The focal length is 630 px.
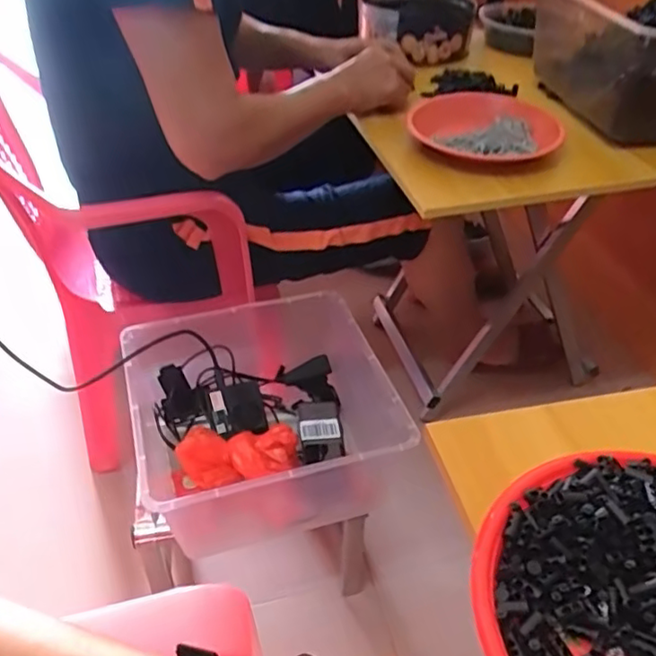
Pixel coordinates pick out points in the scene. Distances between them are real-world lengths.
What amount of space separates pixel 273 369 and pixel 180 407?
0.15 metres

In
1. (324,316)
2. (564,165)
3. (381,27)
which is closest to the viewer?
(564,165)

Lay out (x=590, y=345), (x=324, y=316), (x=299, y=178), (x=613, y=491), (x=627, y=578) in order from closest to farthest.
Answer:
(x=627, y=578), (x=613, y=491), (x=324, y=316), (x=299, y=178), (x=590, y=345)

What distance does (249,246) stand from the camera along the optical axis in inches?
35.05

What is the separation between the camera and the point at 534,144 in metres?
0.85

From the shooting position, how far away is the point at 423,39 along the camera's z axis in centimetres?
110.5

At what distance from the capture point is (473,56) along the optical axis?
47.22 inches

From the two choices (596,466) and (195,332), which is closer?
(596,466)

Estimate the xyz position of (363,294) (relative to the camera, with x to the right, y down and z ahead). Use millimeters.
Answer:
(84, -77, 1489)

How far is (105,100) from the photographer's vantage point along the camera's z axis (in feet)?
2.37

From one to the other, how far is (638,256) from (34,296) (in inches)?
46.14

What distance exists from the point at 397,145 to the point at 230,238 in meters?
0.27

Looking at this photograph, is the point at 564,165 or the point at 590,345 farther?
the point at 590,345

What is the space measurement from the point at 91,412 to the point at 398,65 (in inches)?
28.12

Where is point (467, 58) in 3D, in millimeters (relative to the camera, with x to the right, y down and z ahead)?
(251, -485, 1176)

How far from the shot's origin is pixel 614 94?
82.9 cm

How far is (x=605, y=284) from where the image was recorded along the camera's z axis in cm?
126.9

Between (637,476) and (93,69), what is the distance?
603 millimetres

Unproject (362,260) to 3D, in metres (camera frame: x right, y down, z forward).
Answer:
(0.056, -0.107, 1.017)

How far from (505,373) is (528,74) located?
0.60 metres

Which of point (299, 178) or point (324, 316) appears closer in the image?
point (324, 316)

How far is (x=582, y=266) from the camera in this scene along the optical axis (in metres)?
1.26

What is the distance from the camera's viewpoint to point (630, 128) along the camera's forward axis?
2.817ft
